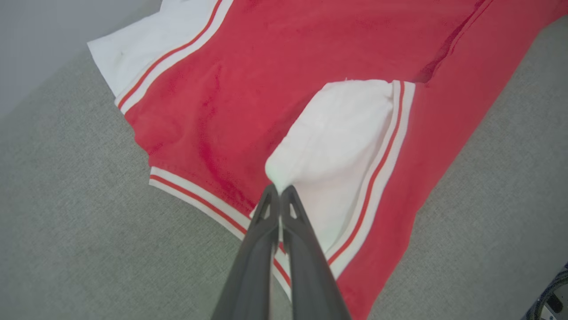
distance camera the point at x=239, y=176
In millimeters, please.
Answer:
170 mm
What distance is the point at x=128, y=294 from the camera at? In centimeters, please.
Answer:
16.1 cm
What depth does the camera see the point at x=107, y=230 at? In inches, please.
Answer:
6.8 in
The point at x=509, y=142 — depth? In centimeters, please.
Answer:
17.9 cm
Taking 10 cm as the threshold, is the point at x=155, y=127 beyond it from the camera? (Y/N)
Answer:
Y
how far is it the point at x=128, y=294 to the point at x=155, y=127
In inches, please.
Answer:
5.1 in
